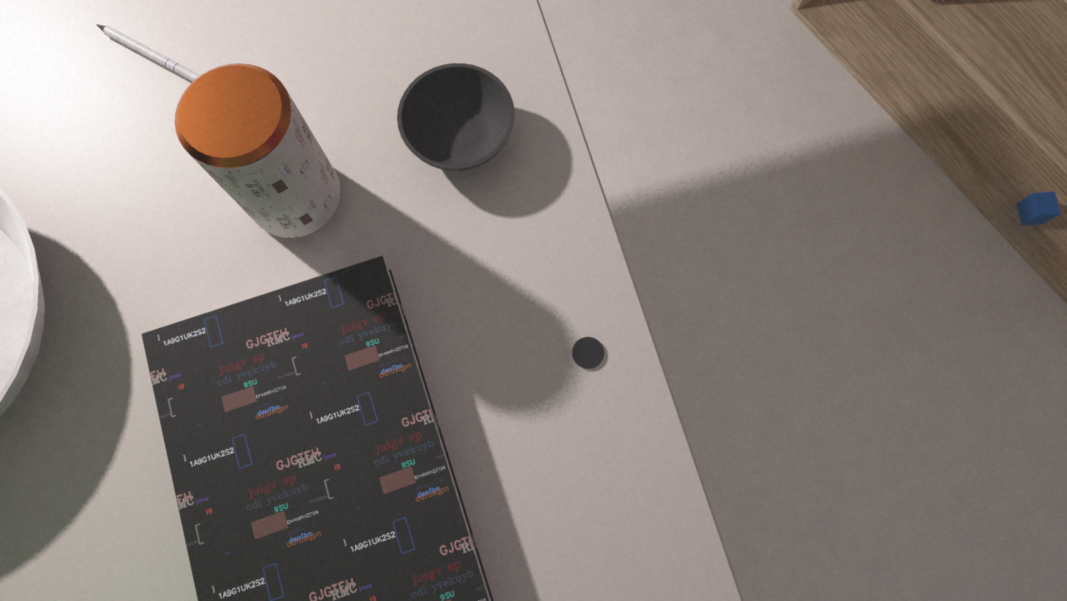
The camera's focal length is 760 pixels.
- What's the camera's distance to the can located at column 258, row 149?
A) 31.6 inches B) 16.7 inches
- B
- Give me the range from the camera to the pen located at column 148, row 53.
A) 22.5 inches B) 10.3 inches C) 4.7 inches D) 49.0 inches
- A
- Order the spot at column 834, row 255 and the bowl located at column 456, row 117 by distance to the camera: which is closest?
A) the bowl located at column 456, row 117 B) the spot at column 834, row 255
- A
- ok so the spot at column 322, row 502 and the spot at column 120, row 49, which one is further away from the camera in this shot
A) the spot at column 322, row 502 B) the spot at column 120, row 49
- B
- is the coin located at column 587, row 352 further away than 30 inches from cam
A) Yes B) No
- B
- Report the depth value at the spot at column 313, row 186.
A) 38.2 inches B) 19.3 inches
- B
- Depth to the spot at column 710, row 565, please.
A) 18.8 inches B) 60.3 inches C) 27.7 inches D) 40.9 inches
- A
